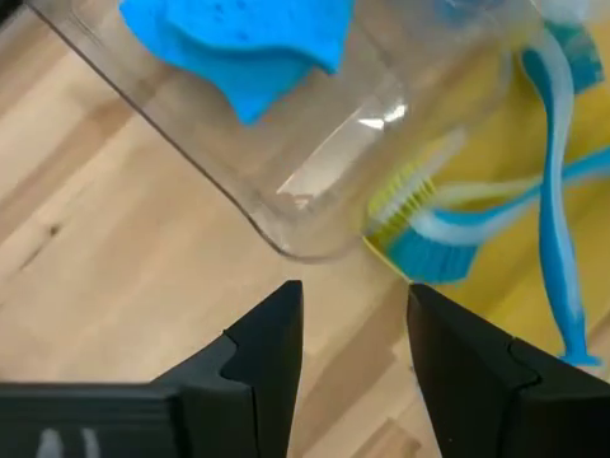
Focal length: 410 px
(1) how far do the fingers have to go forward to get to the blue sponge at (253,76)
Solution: 19.3 cm.
